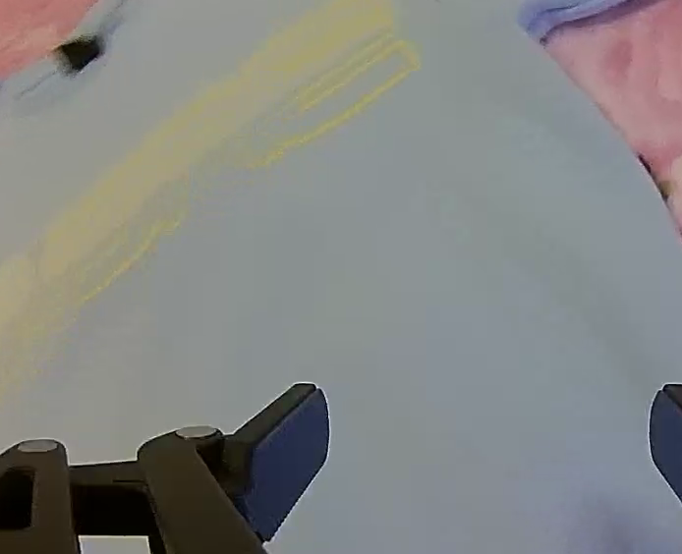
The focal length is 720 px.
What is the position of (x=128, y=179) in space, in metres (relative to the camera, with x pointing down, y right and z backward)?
(-0.054, -0.125, -0.408)

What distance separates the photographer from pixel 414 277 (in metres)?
0.31

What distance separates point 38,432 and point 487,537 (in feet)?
0.84

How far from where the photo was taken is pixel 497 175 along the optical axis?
0.30 meters

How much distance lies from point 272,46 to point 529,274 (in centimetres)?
20.1

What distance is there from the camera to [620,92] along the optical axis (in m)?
0.30

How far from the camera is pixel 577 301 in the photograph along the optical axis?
268 mm

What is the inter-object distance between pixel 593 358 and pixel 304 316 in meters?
0.13

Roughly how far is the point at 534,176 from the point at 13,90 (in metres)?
0.40

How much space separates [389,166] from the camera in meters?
0.33

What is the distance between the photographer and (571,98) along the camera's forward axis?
0.29 m

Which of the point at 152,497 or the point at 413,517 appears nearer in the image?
the point at 152,497

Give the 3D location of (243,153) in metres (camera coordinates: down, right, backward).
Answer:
(-0.063, -0.052, -0.373)

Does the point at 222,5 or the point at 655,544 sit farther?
the point at 222,5

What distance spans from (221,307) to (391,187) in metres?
0.10

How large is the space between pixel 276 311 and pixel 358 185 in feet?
0.23

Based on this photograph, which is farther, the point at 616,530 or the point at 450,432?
the point at 450,432

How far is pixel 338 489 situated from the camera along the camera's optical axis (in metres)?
0.30

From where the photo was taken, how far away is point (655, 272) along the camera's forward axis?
253 mm

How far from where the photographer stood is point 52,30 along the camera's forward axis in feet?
1.64

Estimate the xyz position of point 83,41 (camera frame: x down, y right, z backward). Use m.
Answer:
(-0.157, -0.184, -0.465)

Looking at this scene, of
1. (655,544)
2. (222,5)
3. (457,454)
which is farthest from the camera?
(222,5)

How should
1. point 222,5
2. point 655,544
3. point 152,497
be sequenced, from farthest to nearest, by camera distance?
point 222,5
point 655,544
point 152,497
